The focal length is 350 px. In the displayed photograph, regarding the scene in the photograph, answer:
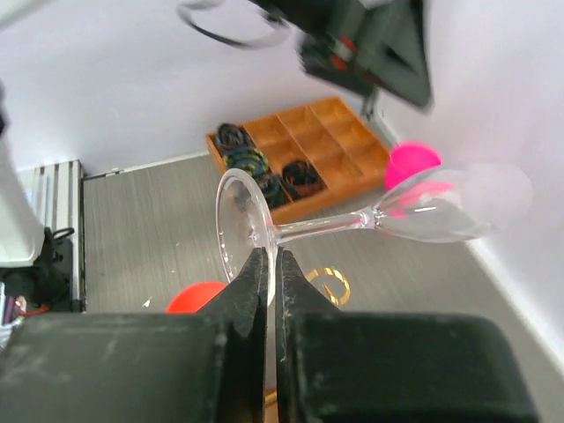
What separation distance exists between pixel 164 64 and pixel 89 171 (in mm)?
328

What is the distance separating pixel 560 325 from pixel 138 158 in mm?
896

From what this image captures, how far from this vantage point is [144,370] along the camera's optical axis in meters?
0.031

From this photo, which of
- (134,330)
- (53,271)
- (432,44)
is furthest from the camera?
(432,44)

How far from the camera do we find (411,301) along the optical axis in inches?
23.67

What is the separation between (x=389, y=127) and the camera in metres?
0.866

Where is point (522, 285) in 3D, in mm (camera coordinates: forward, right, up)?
(604, 432, -123)

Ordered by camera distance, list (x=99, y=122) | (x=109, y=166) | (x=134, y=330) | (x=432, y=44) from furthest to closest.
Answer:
(x=109, y=166) → (x=99, y=122) → (x=432, y=44) → (x=134, y=330)

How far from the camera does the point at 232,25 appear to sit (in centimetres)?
65.3

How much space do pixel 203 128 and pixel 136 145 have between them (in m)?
0.159

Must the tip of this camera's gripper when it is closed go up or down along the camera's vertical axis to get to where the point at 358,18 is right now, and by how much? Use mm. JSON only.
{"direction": "up", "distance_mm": 164}

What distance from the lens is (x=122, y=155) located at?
80.8 cm

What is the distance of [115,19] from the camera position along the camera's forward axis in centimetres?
58.4

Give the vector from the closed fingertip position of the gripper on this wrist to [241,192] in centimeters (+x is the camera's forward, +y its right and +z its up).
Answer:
(2.6, -1.6, 2.9)

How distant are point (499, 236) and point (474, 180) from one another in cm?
49.1

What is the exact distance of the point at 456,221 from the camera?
8.25 inches

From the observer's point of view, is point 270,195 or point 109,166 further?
point 109,166

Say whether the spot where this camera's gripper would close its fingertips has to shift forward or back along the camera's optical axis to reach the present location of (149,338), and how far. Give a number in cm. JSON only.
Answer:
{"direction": "back", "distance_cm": 11.6}

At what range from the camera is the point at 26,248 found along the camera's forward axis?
451 mm

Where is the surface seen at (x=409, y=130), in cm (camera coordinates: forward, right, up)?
(79.8, 30.5, 19.6)

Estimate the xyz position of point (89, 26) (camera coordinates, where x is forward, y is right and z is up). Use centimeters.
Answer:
(58.0, -31.8, 32.0)

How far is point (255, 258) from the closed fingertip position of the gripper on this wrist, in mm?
21

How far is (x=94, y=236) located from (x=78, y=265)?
0.067 m

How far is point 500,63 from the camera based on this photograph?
0.543 m

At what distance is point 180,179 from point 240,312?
2.333 feet

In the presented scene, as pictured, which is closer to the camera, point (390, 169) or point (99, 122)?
point (390, 169)
